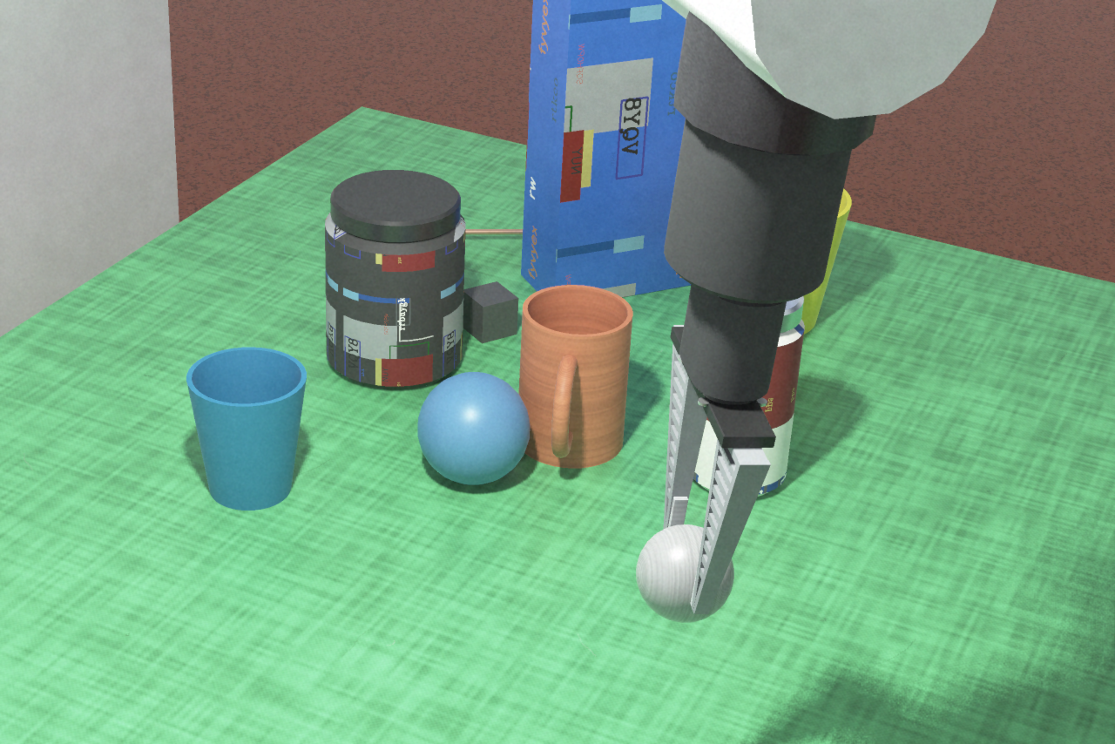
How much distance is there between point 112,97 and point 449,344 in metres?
0.57

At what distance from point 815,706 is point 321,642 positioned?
25.9cm

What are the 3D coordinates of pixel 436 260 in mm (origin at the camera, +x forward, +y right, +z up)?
(1232, -75, 70)

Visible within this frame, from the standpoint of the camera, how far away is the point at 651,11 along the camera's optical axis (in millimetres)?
1298

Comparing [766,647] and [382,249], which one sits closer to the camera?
[766,647]

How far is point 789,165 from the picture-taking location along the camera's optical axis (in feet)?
2.40

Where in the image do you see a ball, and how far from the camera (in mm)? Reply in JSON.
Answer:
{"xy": [676, 573], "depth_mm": 845}

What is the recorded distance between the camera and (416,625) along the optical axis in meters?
1.06

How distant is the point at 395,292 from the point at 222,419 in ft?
0.56

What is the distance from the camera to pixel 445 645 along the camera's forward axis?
3.428ft

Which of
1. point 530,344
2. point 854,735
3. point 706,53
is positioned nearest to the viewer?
point 706,53

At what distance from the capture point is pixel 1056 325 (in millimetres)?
1397

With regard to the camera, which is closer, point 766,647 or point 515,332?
point 766,647

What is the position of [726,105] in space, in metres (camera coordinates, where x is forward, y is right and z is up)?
(0.719, 0.062, 0.097)

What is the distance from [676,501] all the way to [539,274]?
54.0 centimetres

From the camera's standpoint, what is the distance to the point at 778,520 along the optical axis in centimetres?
116.4

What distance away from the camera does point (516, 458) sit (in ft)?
3.81

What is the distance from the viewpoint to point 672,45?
131.8cm
